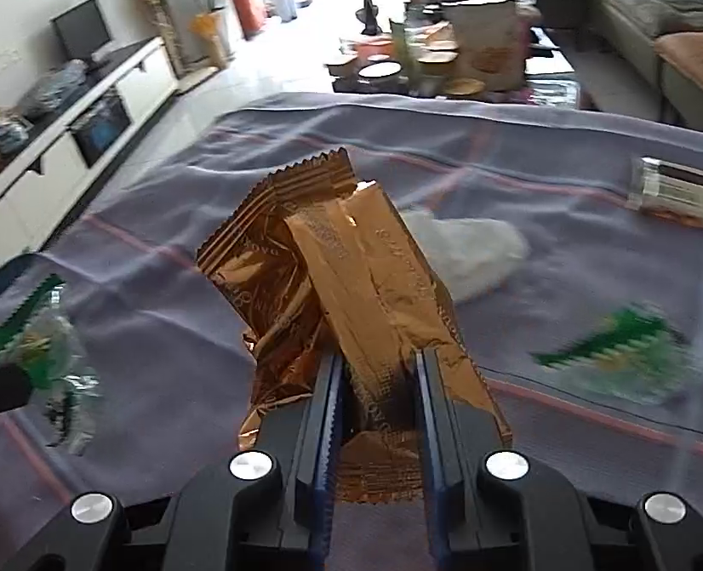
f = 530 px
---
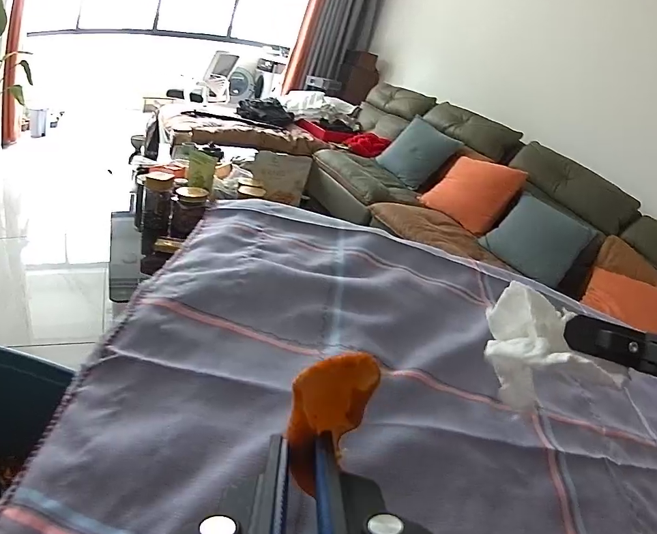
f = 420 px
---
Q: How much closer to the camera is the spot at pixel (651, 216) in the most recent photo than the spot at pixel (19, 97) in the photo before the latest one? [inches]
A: 22 in
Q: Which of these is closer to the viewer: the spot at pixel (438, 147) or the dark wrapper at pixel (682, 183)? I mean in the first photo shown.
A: The dark wrapper at pixel (682, 183)
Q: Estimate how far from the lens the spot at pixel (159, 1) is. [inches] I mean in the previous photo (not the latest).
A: Around 109 in
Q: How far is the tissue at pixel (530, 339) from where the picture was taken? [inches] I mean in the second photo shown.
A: Around 7 in
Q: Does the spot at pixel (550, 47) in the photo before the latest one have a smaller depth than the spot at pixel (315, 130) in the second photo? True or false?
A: True
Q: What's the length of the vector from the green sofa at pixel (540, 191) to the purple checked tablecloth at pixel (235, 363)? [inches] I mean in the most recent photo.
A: Around 75 in
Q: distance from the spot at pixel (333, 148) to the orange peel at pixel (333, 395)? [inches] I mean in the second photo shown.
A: Around 97 in
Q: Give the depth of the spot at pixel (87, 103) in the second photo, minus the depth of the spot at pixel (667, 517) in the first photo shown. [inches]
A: 147 in
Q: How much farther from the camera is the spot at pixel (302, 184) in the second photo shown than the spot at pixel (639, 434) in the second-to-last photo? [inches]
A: 41 in
